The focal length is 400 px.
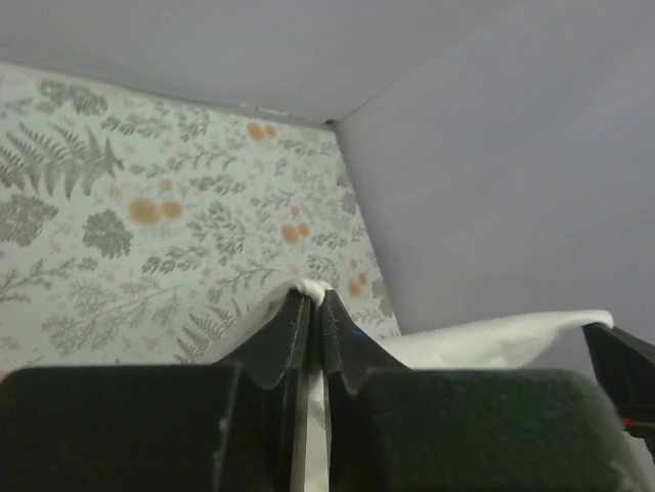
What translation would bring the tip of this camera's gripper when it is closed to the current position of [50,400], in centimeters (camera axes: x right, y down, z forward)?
(-2.1, -0.6, -11.7)

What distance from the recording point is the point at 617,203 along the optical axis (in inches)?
25.49

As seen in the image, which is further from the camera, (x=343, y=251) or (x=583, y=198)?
(x=343, y=251)

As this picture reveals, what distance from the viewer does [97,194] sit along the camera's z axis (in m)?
0.497

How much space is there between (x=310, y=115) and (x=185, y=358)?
1.965 feet

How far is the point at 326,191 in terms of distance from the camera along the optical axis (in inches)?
33.33

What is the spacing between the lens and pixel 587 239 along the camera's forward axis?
0.679 m

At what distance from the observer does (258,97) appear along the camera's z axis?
29.66 inches

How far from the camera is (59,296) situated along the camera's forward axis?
43.2 centimetres

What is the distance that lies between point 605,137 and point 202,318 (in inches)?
27.32

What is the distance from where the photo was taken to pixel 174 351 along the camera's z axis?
0.504 m

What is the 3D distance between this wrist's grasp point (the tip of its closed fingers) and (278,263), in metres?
0.536

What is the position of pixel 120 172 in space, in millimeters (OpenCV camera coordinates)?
(-264, -102, 527)

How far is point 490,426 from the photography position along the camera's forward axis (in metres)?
0.031

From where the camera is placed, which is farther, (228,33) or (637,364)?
(228,33)

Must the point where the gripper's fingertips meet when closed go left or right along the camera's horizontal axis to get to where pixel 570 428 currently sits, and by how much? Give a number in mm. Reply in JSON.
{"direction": "right", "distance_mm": 21}

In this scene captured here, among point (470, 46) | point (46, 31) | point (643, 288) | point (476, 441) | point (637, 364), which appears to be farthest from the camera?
point (470, 46)

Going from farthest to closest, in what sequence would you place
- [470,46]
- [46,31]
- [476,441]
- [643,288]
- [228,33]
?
[470,46] > [643,288] > [228,33] > [46,31] > [476,441]

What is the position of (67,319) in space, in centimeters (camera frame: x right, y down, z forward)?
(-27.4, 7.5, 43.1)

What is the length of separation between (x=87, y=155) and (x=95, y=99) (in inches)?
3.48

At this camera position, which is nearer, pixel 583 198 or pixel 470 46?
pixel 583 198

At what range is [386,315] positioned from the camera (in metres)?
0.861

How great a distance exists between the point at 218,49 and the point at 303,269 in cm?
37.5

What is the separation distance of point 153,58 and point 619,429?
656mm

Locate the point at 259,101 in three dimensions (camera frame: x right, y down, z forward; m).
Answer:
(-0.116, -0.284, 0.770)

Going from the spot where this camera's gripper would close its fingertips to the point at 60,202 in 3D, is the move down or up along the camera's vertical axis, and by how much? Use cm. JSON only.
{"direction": "up", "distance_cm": 7.3}

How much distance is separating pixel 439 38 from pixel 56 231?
712 mm
